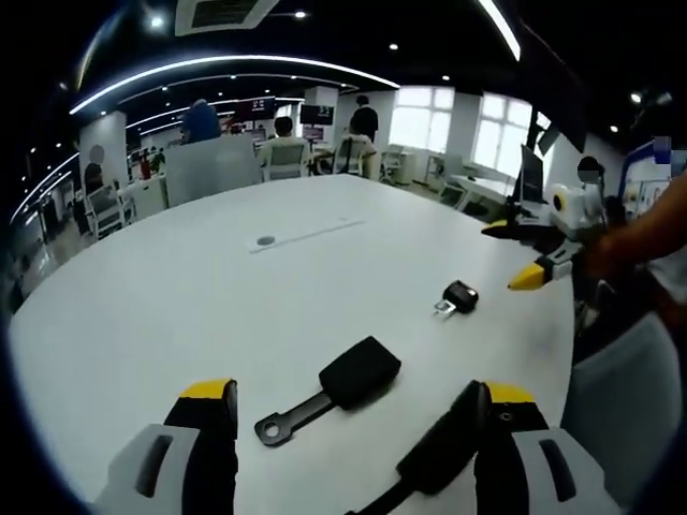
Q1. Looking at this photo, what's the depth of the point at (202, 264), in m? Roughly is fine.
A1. 0.38 metres

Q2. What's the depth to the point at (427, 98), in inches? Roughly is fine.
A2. 140 inches

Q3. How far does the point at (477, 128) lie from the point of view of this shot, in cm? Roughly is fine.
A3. 317 centimetres

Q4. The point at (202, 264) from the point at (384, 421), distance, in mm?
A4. 415 millimetres

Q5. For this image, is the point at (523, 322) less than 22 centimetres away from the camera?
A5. no

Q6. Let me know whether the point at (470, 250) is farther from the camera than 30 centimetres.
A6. yes

